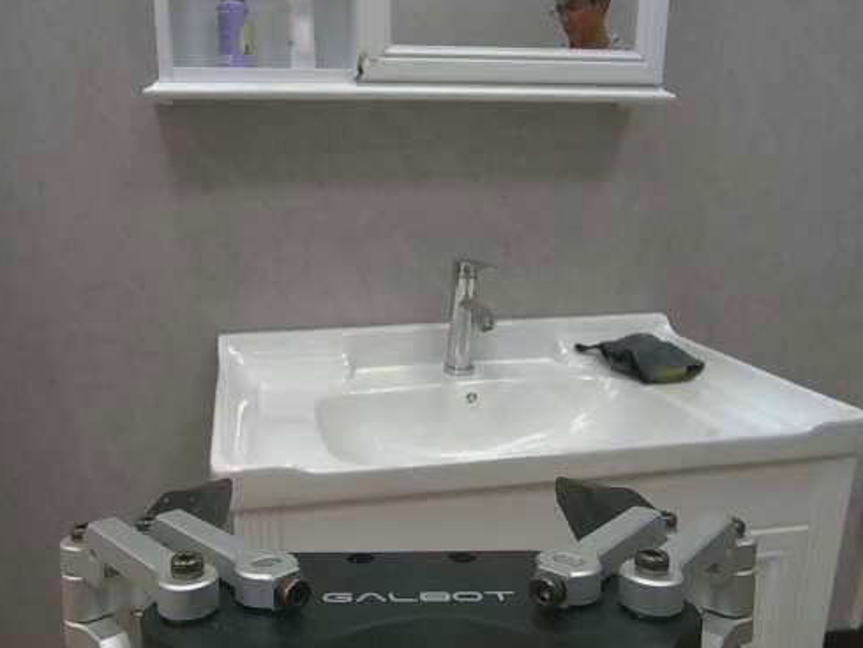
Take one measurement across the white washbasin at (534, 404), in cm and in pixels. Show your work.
Physical span ~ 79.3 cm
Endpoints: (213, 422), (809, 390)
Span in pixels = sqrt((809 - 213)**2 + (422 - 390)**2) = 597 px
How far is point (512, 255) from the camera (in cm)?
121.0
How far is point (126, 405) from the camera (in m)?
1.155
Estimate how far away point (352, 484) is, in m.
0.737
